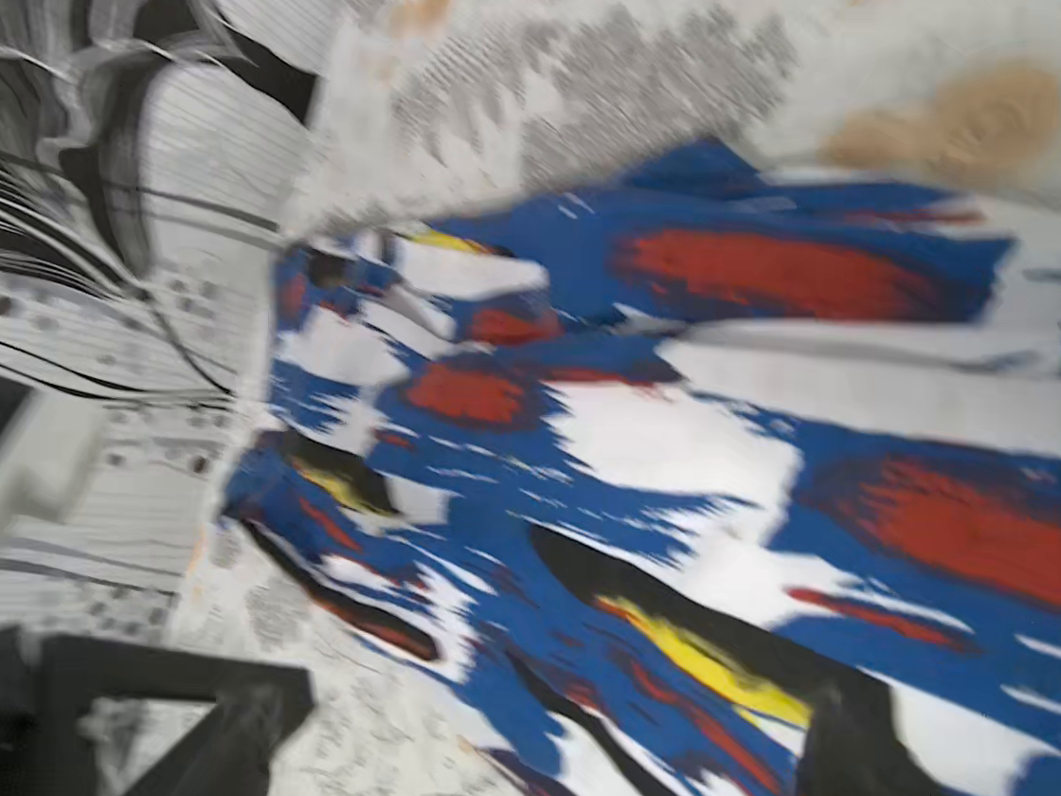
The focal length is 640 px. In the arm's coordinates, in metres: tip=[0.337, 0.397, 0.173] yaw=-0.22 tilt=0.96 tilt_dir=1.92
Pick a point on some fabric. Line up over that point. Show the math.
Fabric: at (709, 436)
Spot straight below the gripper: (821, 645)
Error right in the image ≈ -0.037 m
Error up in the image ≈ 0.072 m
Image right, in the arm's axes = (cos(yaw), sin(yaw)) = (cos(-0.22), sin(-0.22)) = (0.976, -0.218)
Image up, in the arm's axes = (-sin(yaw), cos(yaw)) = (0.218, 0.976)
Move = error right * image right + error up * image up = -0.037 * (0.976, -0.218) + 0.072 * (0.218, 0.976) = (-0.020, 0.078) m
Target = tip + move = (0.337, 0.397) + (-0.020, 0.078) = (0.317, 0.475) m
Distance to move = sqrt((-0.020)^2 + 0.078^2) = 0.081 m
Lined up already (within 0.02 m)? 0.081 >= 0.02, so no
